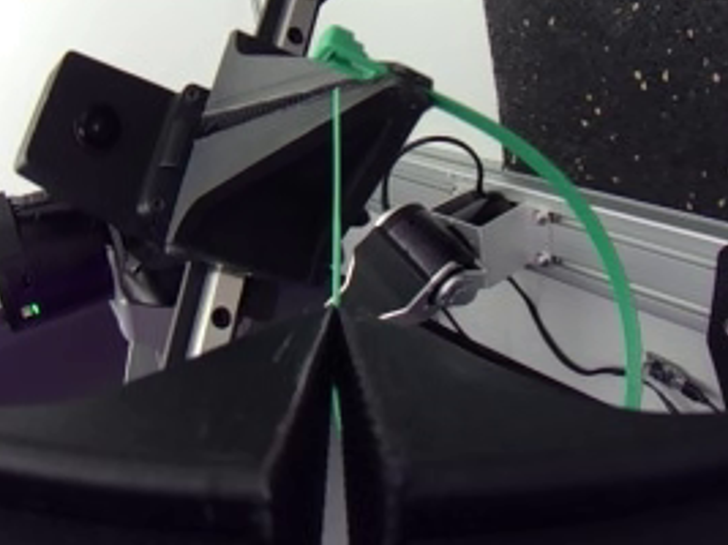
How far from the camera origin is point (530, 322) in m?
0.62

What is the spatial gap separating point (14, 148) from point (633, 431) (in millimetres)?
743

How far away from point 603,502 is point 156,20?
30.14 inches

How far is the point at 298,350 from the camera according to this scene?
0.285ft

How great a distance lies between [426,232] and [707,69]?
232 mm

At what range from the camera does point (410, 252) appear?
0.44 metres

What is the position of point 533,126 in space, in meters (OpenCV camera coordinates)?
(0.141, -0.117, 0.490)

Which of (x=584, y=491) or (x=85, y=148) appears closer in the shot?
(x=584, y=491)

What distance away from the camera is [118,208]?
20.7 cm

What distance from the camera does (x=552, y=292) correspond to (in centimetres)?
57.5

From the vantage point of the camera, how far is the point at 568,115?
1.491 feet

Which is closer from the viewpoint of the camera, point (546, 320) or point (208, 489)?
point (208, 489)

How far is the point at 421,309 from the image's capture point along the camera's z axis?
1.431ft

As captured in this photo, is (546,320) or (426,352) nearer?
(426,352)

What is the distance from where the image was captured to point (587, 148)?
0.45 m

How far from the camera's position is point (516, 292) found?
622 mm

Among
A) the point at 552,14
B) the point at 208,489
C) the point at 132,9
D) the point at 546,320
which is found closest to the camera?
the point at 208,489

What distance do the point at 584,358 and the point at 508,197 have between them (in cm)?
18.5

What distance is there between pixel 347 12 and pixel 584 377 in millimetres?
464

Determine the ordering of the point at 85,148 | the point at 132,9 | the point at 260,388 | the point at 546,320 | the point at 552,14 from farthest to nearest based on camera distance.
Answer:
the point at 132,9 > the point at 546,320 > the point at 552,14 > the point at 85,148 > the point at 260,388

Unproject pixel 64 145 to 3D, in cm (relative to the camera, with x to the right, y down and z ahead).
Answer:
(-10.5, -4.1, 19.6)

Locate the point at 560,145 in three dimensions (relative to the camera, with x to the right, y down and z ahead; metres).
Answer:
(0.159, -0.098, 0.474)

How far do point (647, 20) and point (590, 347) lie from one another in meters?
0.31
